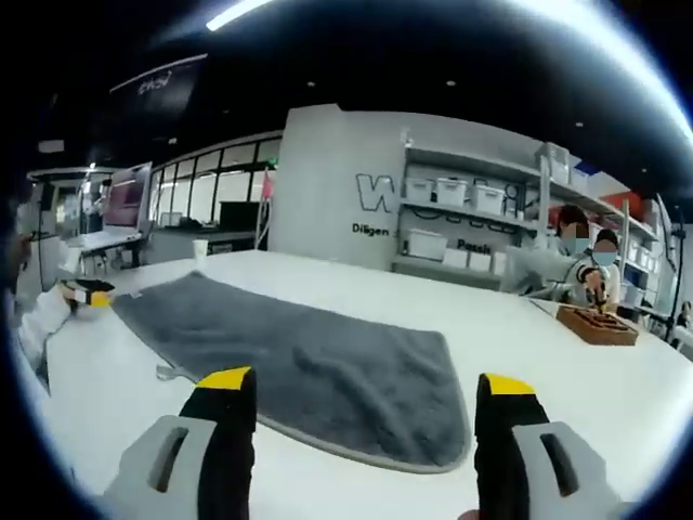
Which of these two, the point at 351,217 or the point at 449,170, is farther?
the point at 351,217

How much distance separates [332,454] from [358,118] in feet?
10.697

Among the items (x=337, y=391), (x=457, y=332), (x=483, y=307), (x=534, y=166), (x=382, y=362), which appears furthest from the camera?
(x=534, y=166)

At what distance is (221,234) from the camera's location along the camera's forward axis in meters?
2.267

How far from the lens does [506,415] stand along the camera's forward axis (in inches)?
2.56

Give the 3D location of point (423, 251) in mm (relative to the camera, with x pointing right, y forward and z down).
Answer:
(671, 2296, -190)

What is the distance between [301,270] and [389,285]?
36.6 cm

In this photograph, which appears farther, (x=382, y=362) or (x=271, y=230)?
(x=271, y=230)

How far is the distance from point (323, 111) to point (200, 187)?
3.340 m

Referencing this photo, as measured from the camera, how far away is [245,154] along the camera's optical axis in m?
3.590

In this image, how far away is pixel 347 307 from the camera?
22.38 inches

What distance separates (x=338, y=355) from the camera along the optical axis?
0.338 metres

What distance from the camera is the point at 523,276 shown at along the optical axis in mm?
1095

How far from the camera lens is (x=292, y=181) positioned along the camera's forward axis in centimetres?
281.7

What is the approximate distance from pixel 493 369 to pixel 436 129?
2.941 metres

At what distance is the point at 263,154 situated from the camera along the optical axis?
351.0 cm

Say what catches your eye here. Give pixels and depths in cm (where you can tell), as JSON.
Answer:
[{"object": "table", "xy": [606, 401]}, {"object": "wooden tray", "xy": [596, 325]}, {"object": "towel", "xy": [314, 363], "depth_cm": 30.4}]

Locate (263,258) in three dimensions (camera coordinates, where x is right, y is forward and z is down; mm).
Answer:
(-482, 1092, -60)
